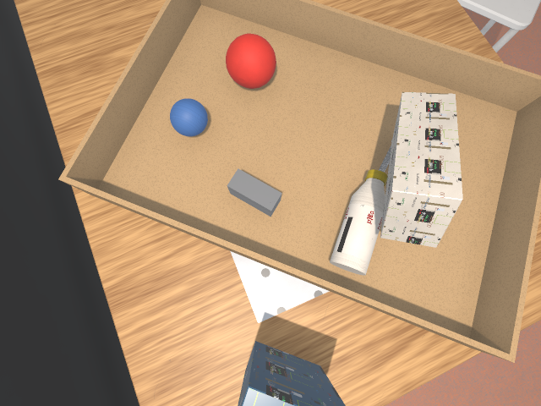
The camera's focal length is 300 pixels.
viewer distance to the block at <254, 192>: 42.2 centimetres
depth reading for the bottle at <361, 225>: 40.4 centimetres
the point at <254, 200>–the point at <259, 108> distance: 17.5 centimetres
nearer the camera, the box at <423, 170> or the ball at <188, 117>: The box
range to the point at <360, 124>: 49.6 centimetres
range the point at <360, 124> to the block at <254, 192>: 21.9 centimetres
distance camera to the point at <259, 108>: 50.1 centimetres
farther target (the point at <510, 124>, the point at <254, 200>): The point at <510, 124>
